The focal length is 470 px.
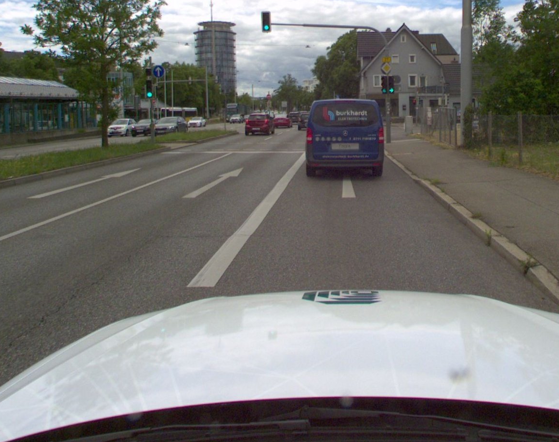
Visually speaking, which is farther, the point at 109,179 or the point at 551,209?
the point at 109,179

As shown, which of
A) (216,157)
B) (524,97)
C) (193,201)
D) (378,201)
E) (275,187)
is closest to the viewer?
(378,201)

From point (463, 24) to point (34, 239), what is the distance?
13.8m

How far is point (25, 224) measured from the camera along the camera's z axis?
23.5 feet

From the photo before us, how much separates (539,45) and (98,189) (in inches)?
527

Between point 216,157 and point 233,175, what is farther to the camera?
point 216,157

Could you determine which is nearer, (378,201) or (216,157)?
(378,201)

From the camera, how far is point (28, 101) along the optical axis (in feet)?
112

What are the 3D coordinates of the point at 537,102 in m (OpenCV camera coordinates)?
(8.45, -3.69, 14.03)

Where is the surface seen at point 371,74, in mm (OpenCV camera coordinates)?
(11425, -17471, 54564)

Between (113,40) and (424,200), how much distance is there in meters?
13.6

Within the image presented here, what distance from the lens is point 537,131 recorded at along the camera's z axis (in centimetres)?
1445

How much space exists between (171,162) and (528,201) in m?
11.7

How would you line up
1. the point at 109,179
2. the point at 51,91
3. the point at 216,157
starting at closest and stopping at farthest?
the point at 109,179 → the point at 216,157 → the point at 51,91

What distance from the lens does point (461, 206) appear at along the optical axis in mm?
6919

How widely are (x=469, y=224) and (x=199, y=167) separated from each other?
9.46 meters

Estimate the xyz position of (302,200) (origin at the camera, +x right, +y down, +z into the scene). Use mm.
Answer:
(438, -380, 8449)

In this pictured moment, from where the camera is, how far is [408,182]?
10.0 meters

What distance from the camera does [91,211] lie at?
7.88 meters

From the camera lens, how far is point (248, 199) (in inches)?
338

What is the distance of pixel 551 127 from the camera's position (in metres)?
14.4

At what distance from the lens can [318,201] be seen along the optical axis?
8.21 meters

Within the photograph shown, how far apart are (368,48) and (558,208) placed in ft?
183
